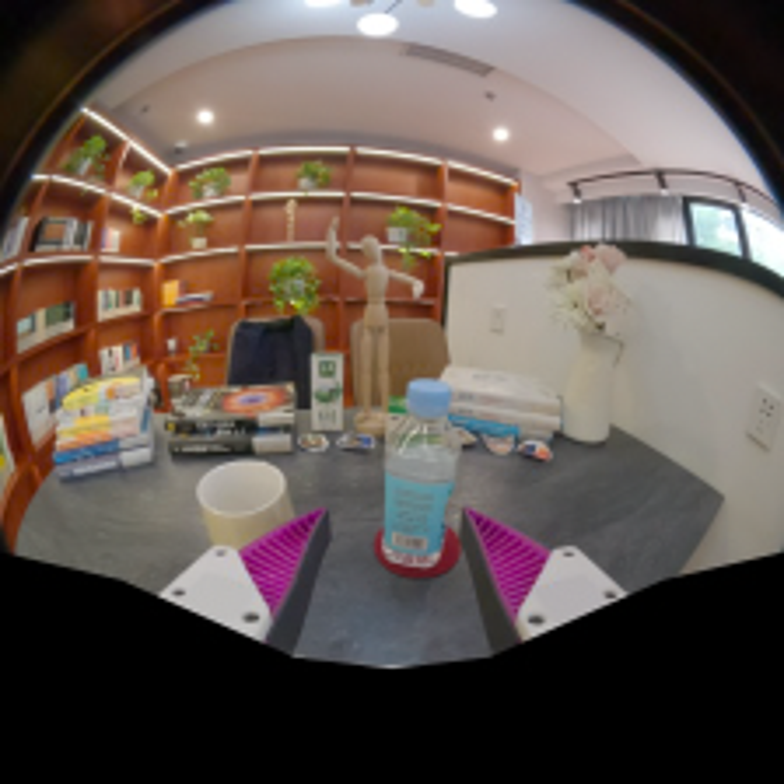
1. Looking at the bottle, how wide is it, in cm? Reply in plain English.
About 4 cm.
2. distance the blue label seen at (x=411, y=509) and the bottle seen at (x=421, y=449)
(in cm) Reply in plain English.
Around 5 cm.
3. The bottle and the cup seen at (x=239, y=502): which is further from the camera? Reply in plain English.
The cup is deeper.
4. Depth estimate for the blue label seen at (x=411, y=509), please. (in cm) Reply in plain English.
About 20 cm from the camera.
